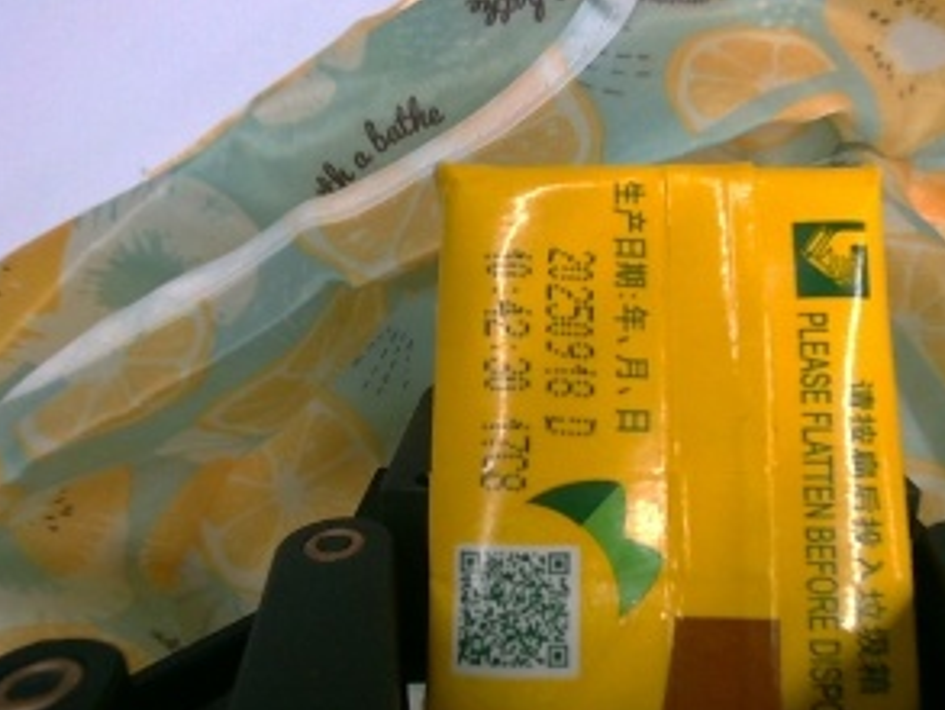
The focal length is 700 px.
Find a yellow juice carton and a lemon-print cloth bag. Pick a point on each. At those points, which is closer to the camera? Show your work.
Yellow juice carton: at (675, 624), depth ≈ 6.7 cm
Lemon-print cloth bag: at (143, 398), depth ≈ 10.6 cm
Compare the depths: 6.7 < 10.6
Answer: yellow juice carton
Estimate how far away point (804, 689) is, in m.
0.066
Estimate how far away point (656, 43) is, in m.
0.119
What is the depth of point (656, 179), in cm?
7.4
